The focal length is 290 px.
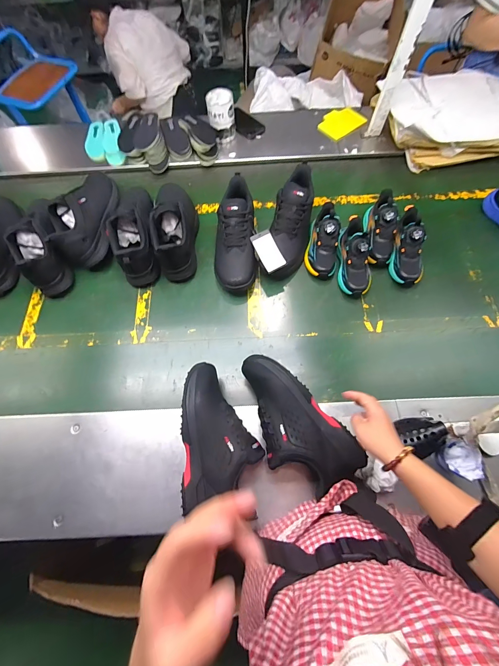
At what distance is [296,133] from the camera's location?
1022mm

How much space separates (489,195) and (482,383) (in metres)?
0.580

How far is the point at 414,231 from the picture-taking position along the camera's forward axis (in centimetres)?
73.5

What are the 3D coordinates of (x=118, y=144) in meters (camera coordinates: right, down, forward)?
(-0.428, -0.616, 0.949)

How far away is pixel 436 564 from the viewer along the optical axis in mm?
396

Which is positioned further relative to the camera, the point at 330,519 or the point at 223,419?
the point at 223,419

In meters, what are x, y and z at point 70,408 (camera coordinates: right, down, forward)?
(-0.433, 0.182, 0.703)

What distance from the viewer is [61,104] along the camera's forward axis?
174.9 cm

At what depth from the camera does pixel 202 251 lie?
859mm

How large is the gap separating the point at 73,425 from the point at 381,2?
8.401ft

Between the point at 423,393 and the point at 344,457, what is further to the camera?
the point at 423,393

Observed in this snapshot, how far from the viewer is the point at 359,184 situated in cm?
110.1

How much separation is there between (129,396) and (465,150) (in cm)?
122.7

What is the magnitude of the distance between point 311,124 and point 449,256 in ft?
2.149

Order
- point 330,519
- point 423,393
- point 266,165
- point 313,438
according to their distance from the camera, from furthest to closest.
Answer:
point 266,165, point 423,393, point 313,438, point 330,519

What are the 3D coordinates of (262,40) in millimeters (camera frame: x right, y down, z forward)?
(90, -2102, 2082)

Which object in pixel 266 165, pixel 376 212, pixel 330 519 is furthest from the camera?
pixel 266 165

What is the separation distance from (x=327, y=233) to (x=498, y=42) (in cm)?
95.7

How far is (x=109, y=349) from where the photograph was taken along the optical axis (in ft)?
2.440

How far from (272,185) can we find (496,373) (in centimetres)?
85.5

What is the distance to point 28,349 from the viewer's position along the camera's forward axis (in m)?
0.749

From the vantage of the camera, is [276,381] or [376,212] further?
[376,212]

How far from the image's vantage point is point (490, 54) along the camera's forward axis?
102.5 centimetres
